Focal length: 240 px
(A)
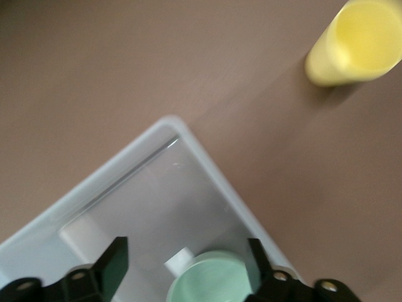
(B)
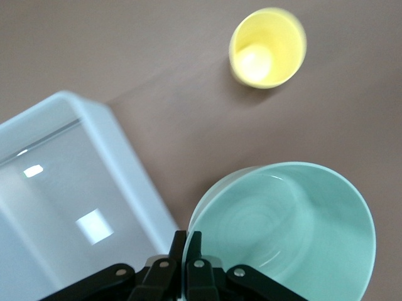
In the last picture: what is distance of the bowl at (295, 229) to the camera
20.5 cm
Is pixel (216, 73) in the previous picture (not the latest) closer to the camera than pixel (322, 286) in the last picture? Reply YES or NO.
NO
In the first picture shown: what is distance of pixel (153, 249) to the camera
33.3 cm
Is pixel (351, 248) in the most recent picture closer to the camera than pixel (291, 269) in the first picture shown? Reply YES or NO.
YES
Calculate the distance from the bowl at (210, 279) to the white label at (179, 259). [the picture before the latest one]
5.0 cm
